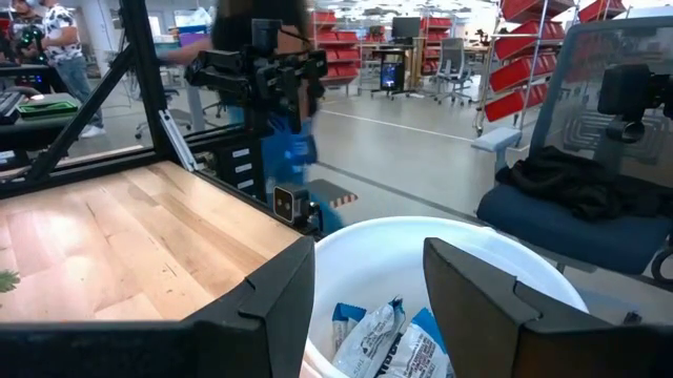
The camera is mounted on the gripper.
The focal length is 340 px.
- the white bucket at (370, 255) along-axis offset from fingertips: 116 mm
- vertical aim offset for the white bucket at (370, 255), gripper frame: 70 mm down
